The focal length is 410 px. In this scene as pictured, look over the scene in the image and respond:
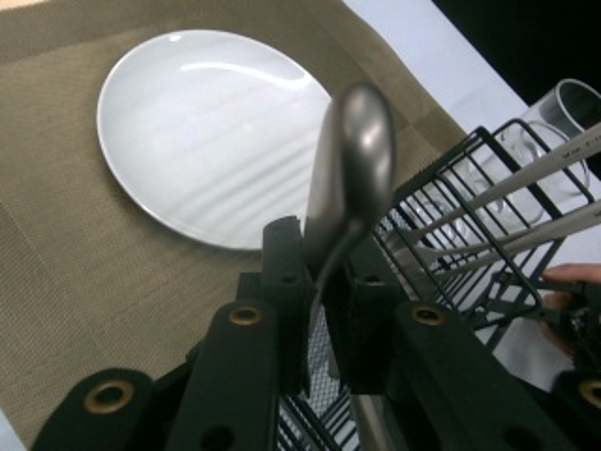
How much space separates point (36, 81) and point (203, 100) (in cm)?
12.3

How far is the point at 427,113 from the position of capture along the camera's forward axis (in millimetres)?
448

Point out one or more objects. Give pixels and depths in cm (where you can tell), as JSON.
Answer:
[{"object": "clear glass", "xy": [564, 108]}, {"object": "white plate", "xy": [213, 132], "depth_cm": 32.0}, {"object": "spoon", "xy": [350, 173]}]

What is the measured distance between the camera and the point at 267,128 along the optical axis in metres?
0.343

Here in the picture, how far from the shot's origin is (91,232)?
0.840ft

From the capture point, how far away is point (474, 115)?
48.3cm

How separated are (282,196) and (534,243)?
6.74 inches

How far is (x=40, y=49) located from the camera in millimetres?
294

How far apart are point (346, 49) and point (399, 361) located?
424 mm

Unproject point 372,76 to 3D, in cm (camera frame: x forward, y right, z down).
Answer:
(43.8, 7.6, -15.9)

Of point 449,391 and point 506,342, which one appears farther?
point 506,342

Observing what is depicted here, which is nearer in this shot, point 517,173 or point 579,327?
point 517,173

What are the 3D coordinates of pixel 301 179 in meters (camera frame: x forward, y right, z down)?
(0.335, 0.000, -0.038)

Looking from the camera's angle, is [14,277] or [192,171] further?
[192,171]

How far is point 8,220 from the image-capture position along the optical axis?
0.238 metres

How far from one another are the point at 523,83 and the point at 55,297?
594 millimetres

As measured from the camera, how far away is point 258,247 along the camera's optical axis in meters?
0.280

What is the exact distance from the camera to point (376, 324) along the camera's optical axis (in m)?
0.080
